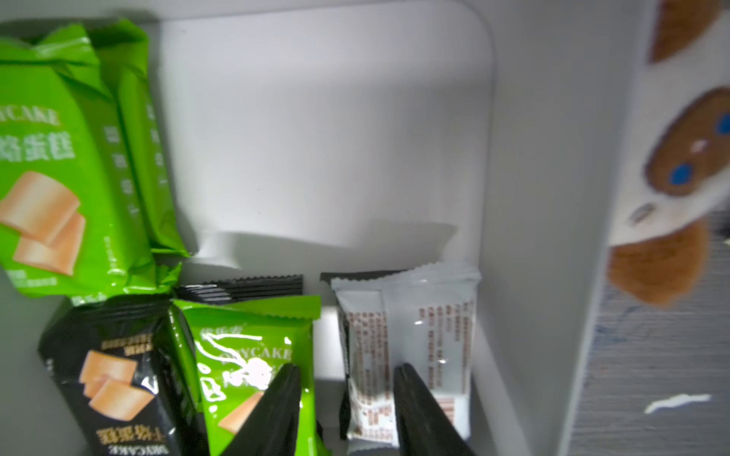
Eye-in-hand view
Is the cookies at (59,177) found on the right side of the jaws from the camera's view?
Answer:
No.
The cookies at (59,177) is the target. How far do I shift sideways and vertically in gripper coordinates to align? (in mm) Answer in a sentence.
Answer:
The sideways and vertical offset from the gripper's axis to the cookies at (59,177) is 89 millimetres left and 67 millimetres up.
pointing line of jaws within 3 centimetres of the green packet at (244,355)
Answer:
No.
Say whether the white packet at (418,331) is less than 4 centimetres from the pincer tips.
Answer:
Yes.
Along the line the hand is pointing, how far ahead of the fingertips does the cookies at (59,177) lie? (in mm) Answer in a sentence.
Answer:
Projected onto the approach axis, the distance from the fingertips to the cookies at (59,177) comes to 11 millimetres.
